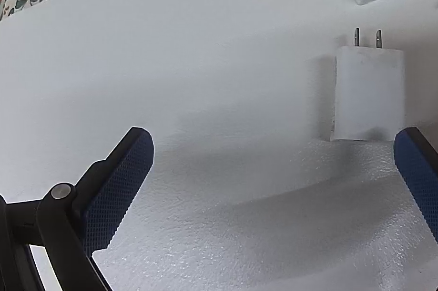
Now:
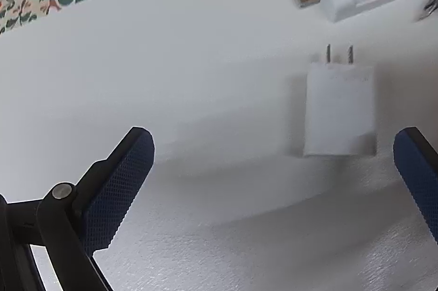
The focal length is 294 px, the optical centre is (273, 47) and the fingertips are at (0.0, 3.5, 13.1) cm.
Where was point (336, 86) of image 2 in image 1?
[366, 71]
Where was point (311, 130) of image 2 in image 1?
[341, 115]
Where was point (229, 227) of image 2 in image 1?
[250, 212]
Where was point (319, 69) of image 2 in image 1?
[349, 53]
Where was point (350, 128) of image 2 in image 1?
[379, 114]
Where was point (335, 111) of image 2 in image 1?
[365, 96]
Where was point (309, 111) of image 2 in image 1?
[338, 96]
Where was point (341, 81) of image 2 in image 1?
[371, 66]
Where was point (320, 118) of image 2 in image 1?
[349, 103]
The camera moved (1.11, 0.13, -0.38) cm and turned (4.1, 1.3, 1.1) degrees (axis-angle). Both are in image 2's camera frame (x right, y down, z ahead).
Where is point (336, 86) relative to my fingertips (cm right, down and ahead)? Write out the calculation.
In image 1: (366, 71)
Lens distortion: too large to triangulate
Estimated depth ≈ 14.0 cm
Right of the camera = (x - centre x) * depth / focal length = (336 - 273) * 14.0 / 294 = 3.0 cm
Down from the camera = (y - centre y) * depth / focal length = (86 - 47) * 14.0 / 294 = 1.9 cm
Offset = (right, down, depth) - fingertips = (3.0, 1.9, 14.0) - (0.0, 3.5, 13.1) = (3.0, -1.6, 0.9) cm
Is that point where the fingertips would close? maybe
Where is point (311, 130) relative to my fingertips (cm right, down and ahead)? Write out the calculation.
In image 1: (341, 115)
Lens distortion: small
Corrected for the turn = (341, 115) rotated by (-4.1, -1.3, -1.1) degrees = (337, 136)
Parallax in x = 337 - 311 = 26 px
Pixels from centre = 337 - 273 = 64 px
Depth = (focal length * move right - pixels from centre * move ahead) / parallax = (294 * 1.11 - 64 * (-0.38)) / 26 = (326.34 - (-24.32)) / 26 = 350.66 / 26 = 13.5 cm
Right of the camera = (x - centre x) * depth / focal length = (311 - 273) * 13.5 / 294 = 1.7 cm
Down from the camera = (y - centre y) * depth / focal length = (130 - 47) * 13.5 / 294 = 3.8 cm
Offset = (right, down, depth) - fingertips = (1.7, 3.8, 13.5) - (0.0, 3.5, 13.1) = (1.7, 0.3, 0.4) cm
Is that point where the fingertips would close? yes
